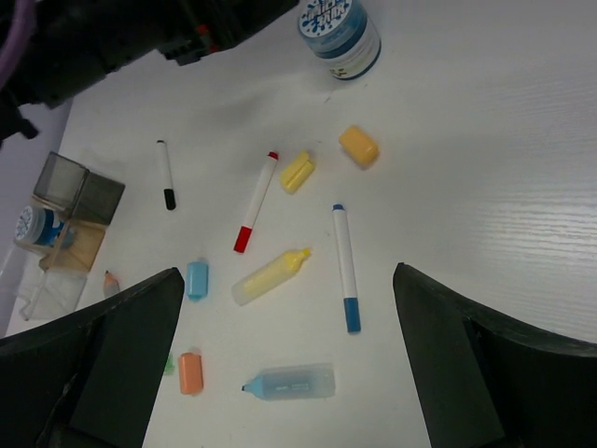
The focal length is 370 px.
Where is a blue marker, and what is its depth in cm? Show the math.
Pixel: (340, 219)
Edges: (339, 203), (354, 332)
Apparent span = sqrt((354 - 339)^2 + (332 - 203)^2) = 130 px
True span: about 12.3 cm
Distance = focal length * true span / apparent span = 370 * 12.3 / 130 = 35.0 cm
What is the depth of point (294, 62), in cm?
45.4
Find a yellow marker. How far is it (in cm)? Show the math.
Pixel: (281, 270)
Edges: (266, 265), (278, 285)
Apparent span = sqrt((278 - 266)^2 + (285 - 265)^2) = 23 px
True span: about 2.4 cm
Distance = focal length * true span / apparent span = 370 * 2.4 / 23 = 38.6 cm
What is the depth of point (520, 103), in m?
0.30
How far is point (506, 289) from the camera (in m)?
0.28
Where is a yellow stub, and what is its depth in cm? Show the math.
Pixel: (299, 170)
Edges: (282, 187), (310, 160)
Apparent span = sqrt((310 - 282)^2 + (187 - 160)^2) = 39 px
True span: about 4.2 cm
Distance = focal length * true span / apparent span = 370 * 4.2 / 39 = 39.8 cm
